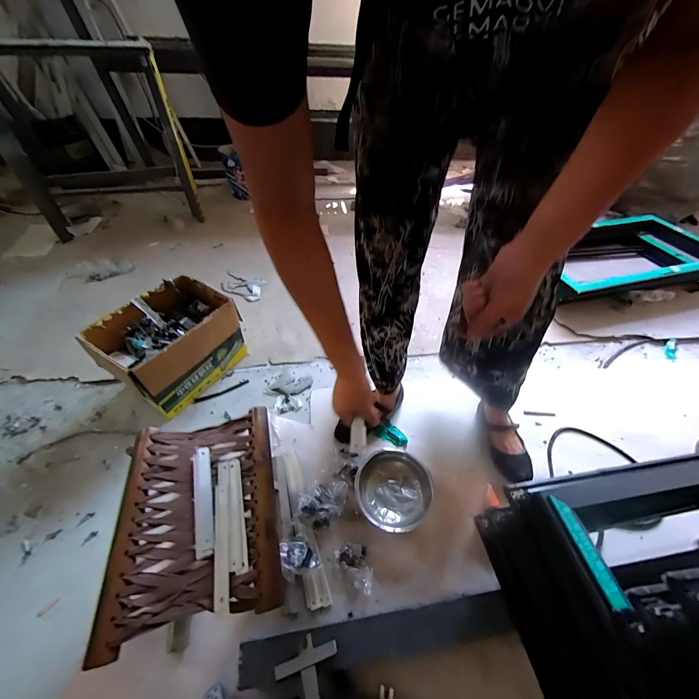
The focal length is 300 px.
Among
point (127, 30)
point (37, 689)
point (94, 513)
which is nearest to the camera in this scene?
point (37, 689)

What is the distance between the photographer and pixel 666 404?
3.176ft

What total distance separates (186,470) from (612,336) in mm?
1495

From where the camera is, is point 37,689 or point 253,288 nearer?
point 37,689

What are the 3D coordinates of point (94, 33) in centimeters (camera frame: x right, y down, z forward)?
(-130.8, -161.6, 153.3)

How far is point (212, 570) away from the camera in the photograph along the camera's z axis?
43.5 cm

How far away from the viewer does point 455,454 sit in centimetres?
84.6

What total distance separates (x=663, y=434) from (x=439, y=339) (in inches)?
28.01

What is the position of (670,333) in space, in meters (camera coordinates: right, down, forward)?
(1.351, -0.068, 1.260)

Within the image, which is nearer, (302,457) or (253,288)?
(302,457)

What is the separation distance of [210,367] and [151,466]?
0.444 meters

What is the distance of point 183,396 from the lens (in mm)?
886

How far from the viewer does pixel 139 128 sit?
1.857m

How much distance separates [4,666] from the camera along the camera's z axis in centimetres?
52.7

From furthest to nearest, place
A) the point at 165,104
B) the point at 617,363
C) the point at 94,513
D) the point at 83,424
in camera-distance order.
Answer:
the point at 165,104, the point at 617,363, the point at 83,424, the point at 94,513

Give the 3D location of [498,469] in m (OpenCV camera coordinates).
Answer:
(0.389, 0.312, 0.781)

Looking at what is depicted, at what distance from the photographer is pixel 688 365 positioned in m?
1.103

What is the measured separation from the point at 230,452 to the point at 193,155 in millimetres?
2382

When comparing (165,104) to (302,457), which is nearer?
(302,457)

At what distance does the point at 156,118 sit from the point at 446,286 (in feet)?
7.037

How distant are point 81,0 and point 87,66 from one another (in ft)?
0.851

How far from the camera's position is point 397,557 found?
2.168 ft

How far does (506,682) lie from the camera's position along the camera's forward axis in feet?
1.749
